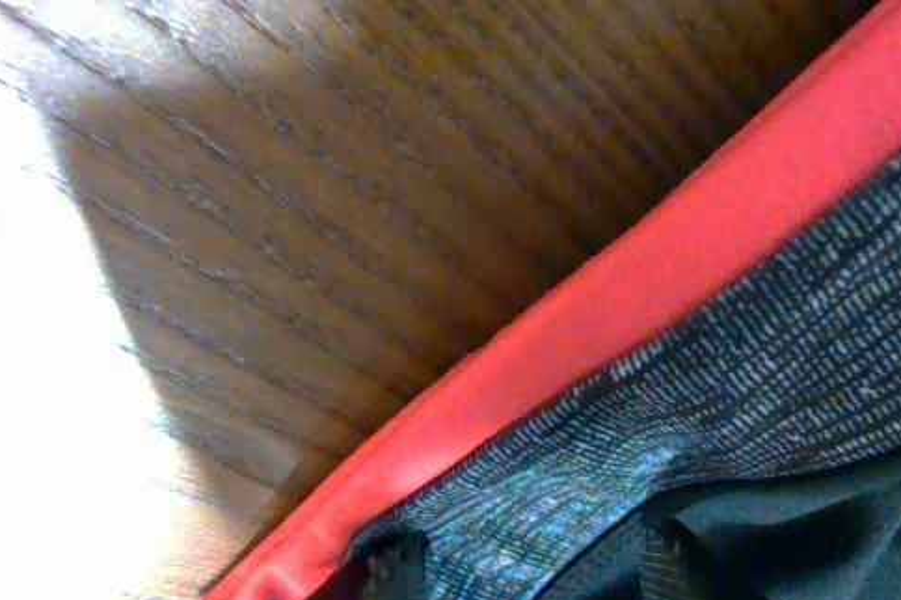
Tell me which way, left or right, the TCP should go for the patterned waistband seen at (825, 319). Answer in a sentence.
Answer:
I'm going with right.
In this wrist-cam shot, should you move up or down to point straight at the patterned waistband seen at (825, 319)? Tell me briefly.
Answer:
Up, in the image.
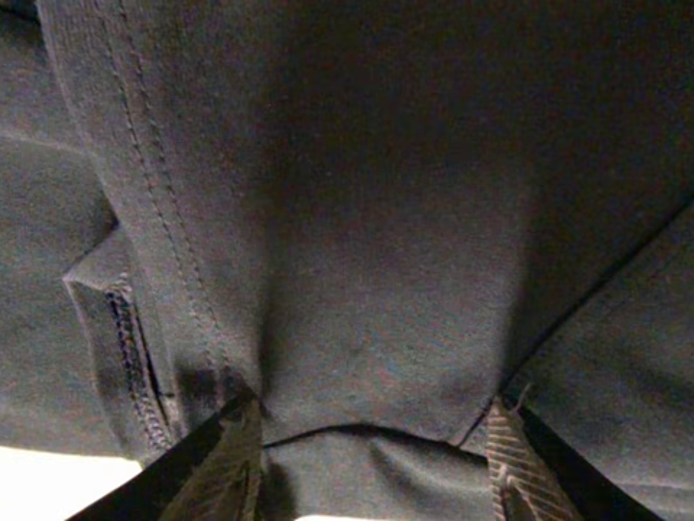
In this wrist-cam shot, should you move up or down to point straight at the black cloth seen at (395, 217)? Tell me briefly.
Answer:
Up, in the image.
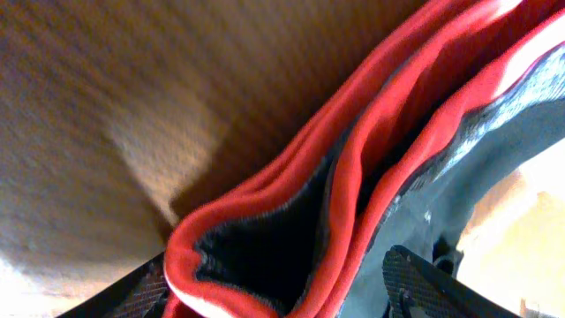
In this wrist-cam shot, should you move up or down to point straight at the red waistband seen at (354, 177)? Tell me briefly.
Answer:
Up, in the image.
